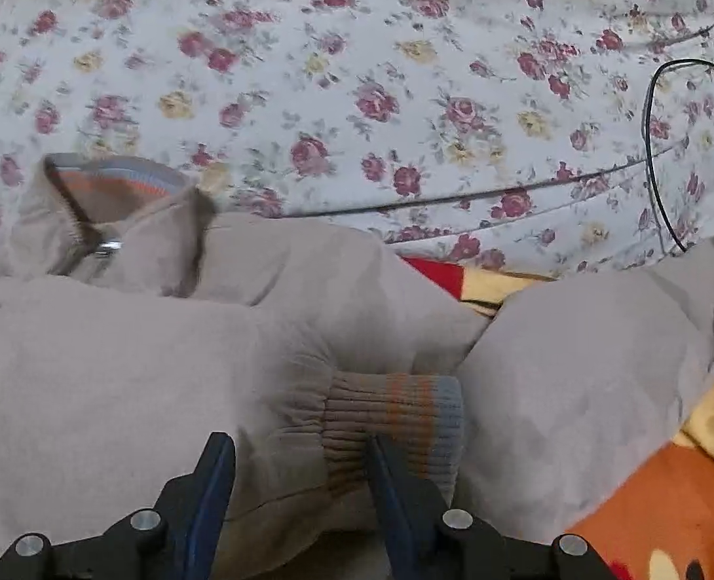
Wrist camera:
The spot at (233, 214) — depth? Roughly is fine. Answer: The spot at (233, 214) appears at a camera distance of 26 centimeters.
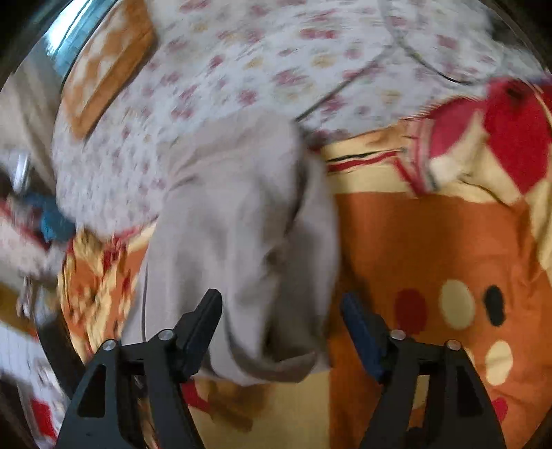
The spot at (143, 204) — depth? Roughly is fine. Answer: The spot at (143, 204) appears at a camera distance of 41 centimeters.
